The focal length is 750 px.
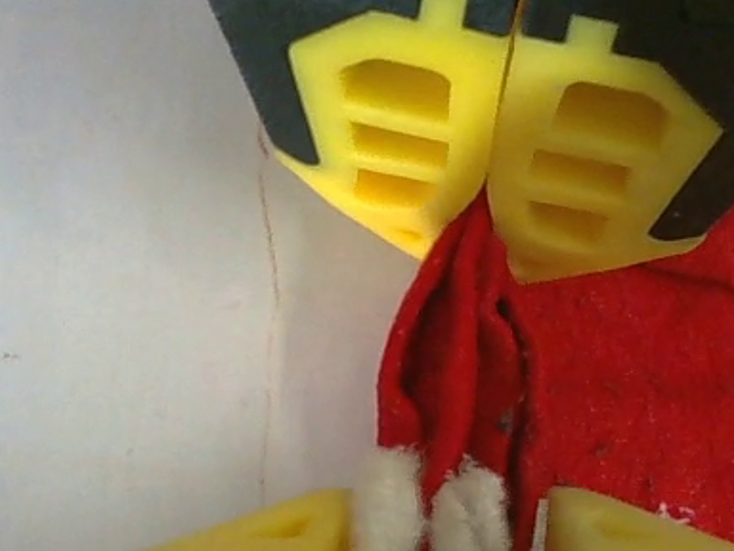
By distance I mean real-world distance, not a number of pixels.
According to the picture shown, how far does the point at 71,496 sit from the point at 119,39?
70 millimetres

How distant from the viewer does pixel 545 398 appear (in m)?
0.103

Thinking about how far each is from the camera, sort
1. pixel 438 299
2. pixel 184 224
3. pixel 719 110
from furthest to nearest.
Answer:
pixel 184 224, pixel 438 299, pixel 719 110

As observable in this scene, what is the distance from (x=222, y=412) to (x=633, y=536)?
0.061 metres

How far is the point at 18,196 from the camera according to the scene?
4.56 inches

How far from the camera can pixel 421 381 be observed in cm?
8.9

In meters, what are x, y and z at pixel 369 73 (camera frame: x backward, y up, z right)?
(-0.073, 0.020, 0.000)

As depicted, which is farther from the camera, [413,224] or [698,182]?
[413,224]

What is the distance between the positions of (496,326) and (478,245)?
0.011m

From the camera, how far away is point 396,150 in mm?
82

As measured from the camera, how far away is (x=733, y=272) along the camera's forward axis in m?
0.111

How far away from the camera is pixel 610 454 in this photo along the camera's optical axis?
4.06 inches

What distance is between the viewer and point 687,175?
0.227 feet

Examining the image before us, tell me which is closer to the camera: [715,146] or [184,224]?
[715,146]

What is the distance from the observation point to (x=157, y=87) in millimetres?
122

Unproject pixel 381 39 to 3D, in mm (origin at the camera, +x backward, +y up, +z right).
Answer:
(-63, 20, 1)

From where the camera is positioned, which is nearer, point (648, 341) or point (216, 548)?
point (216, 548)

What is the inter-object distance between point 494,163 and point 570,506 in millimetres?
39

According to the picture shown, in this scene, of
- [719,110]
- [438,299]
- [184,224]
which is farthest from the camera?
[184,224]

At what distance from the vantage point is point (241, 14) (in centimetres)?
6.4

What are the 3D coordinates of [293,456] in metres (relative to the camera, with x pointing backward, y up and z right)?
(-0.111, -0.026, -0.010)

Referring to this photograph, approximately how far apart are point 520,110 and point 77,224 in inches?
2.93
